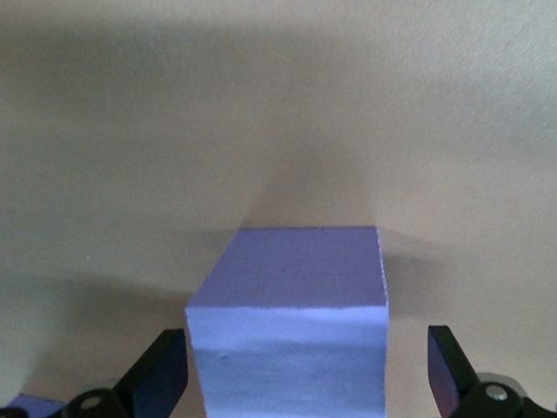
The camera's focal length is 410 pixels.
(1) What's the distance from the claw tips to the purple block at pixel x=295, y=338? A rough figure will do. Use a full sentence.
Solution: Distance from the claw tips to the purple block at pixel x=295, y=338 is estimated at 0.05 m.
